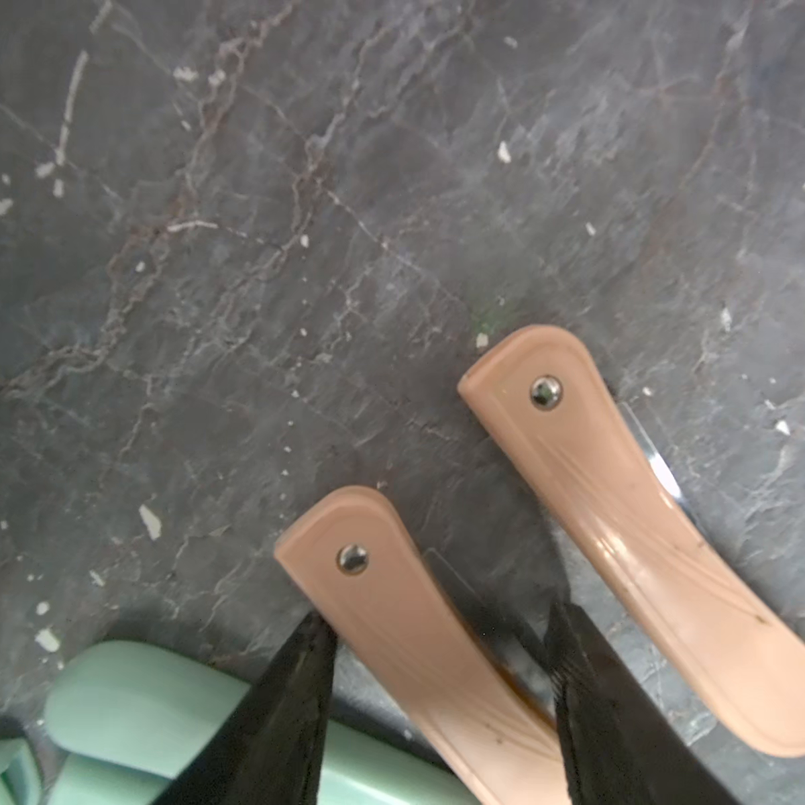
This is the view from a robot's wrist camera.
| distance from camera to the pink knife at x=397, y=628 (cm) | 8.2 |
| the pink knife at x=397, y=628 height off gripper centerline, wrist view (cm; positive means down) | -1.4 |
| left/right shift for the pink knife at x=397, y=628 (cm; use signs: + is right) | -0.8 |
